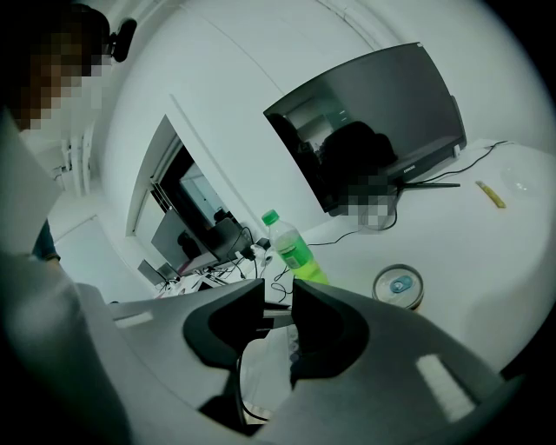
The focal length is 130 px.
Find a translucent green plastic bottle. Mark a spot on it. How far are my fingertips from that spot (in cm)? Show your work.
Where the fingertips would meet: pixel (269, 280), depth ~ 10.7 cm
Translucent green plastic bottle: pixel (284, 236), depth ~ 24.1 cm
Forward = object depth - fingertip depth = 24.1 - 10.7 = 13.4 cm
Right of the fingertips ~ 1.9 cm
Down from the fingertips ~ -2.0 cm
Straight-line distance = sqrt(forward**2 + right**2 + down**2) = sqrt(13.4**2 + 1.9**2 + (-2.0)**2) = 13.7 cm
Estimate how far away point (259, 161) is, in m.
0.59
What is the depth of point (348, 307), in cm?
5.5
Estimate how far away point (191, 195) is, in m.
1.06
